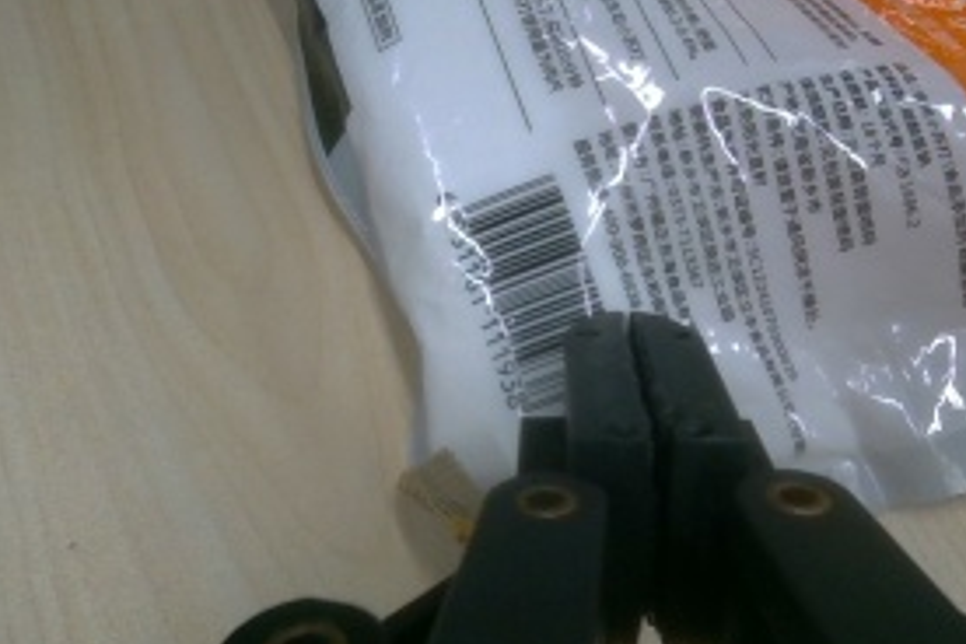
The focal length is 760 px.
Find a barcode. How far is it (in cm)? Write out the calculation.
Pixel: (516, 222)
Edge pixels: (495, 308), (588, 278)
Apparent size = √((588 - 495)² + (308 - 278)²) = 98 px
Real size ≈ 1.6 cm
Distance = focal length × real size / apparent size = 760 × 1.6 / 98 = 12.4 cm
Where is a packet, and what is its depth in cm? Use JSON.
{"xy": [883, 138], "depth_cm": 12.9}
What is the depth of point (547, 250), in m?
0.124
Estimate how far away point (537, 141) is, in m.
0.126
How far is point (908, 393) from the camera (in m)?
0.130
